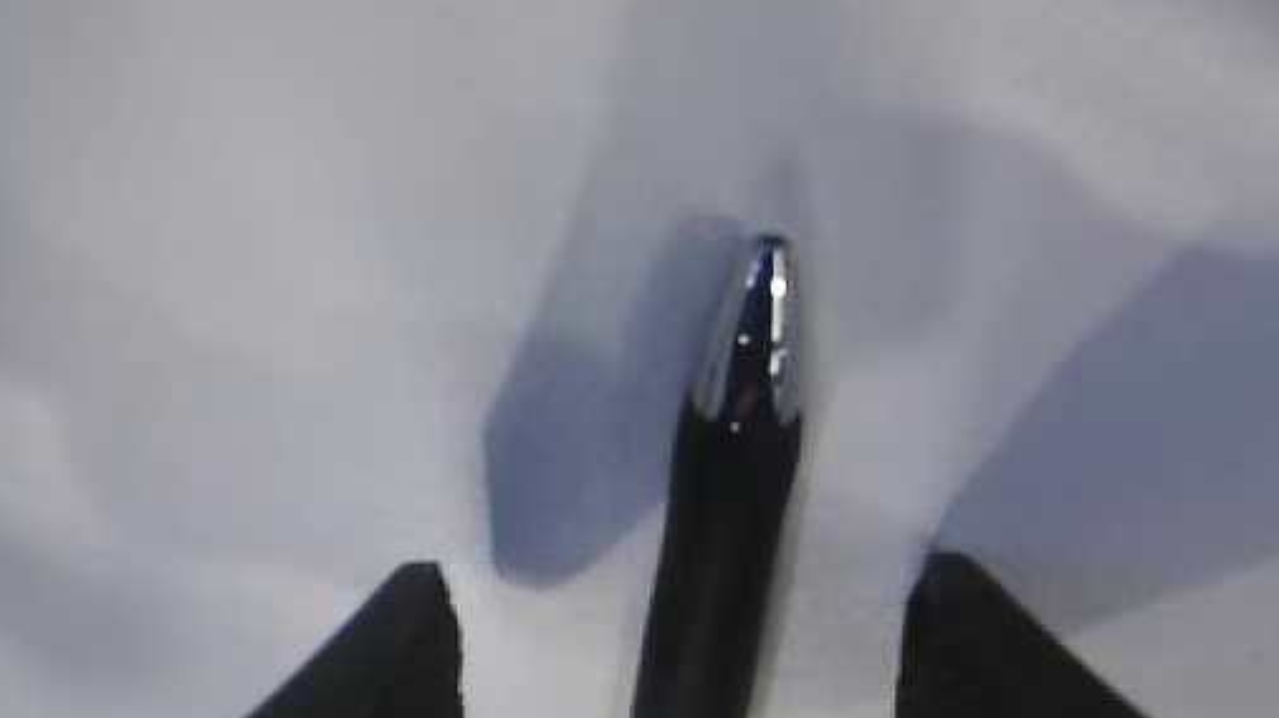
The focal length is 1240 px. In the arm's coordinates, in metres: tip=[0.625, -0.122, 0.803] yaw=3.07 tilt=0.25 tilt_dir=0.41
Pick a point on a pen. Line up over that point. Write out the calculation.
Pen: at (736, 446)
Where the gripper would land: (670, 593)
Error right in the picture ≈ 0.006 m
Error up in the picture ≈ 0.019 m
Picture right, in the arm's axes = (cos(yaw), sin(yaw)) = (cos(3.07), sin(3.07)) = (-0.997, 0.072)
Picture up, in the arm's axes = (-sin(yaw), cos(yaw)) = (-0.072, -0.997)
Move = error right * picture right + error up * picture up = 0.006 * (-0.997, 0.072) + 0.019 * (-0.072, -0.997) = (-0.007, -0.019) m
Goal = tip + move = (0.625, -0.122) + (-0.007, -0.019) = (0.618, -0.141) m
Distance to move = sqrt((-0.007)^2 + (-0.019)^2) = 0.02025 m
Lined up before moving (within 0.02 m)? 0.02025 >= 0.02, so no
